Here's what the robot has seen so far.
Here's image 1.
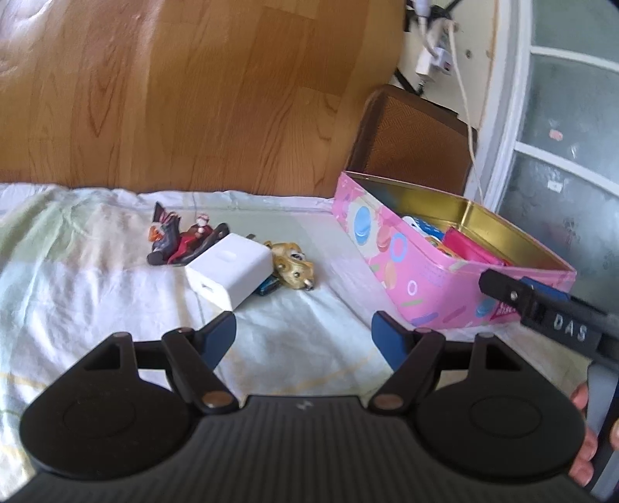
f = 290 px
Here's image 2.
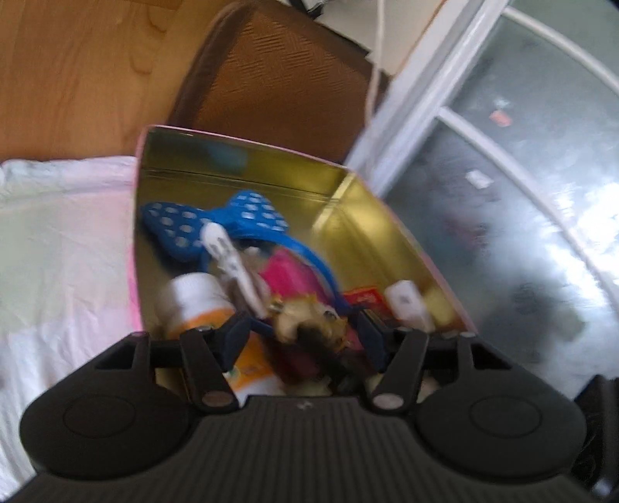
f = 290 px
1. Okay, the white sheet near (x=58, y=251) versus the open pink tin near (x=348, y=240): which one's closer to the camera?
Measured from the camera, the closer of the white sheet near (x=58, y=251) and the open pink tin near (x=348, y=240) is the white sheet.
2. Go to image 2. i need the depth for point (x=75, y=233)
Looking through the camera, point (x=75, y=233) is about 0.197 m away.
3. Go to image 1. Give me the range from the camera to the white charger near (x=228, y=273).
The camera's distance to the white charger near (x=228, y=273) comes out to 0.202 m.
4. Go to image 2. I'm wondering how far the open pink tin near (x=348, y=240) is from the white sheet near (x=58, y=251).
The estimated distance from the open pink tin near (x=348, y=240) to the white sheet near (x=58, y=251) is 0.363 m.
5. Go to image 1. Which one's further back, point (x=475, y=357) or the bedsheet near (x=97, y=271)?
Checking point (x=475, y=357) against the bedsheet near (x=97, y=271), the farther from the camera turns out to be the bedsheet near (x=97, y=271).
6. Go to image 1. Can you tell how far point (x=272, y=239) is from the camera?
Point (x=272, y=239) has a depth from the camera of 0.332 m.
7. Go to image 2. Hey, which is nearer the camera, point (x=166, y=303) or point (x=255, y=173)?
Point (x=166, y=303) and point (x=255, y=173) differ in depth, and the closer of them is point (x=166, y=303).
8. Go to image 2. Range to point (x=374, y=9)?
Relative to the camera, point (x=374, y=9) sits at a depth of 0.339 m.
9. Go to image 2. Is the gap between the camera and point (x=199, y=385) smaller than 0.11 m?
yes
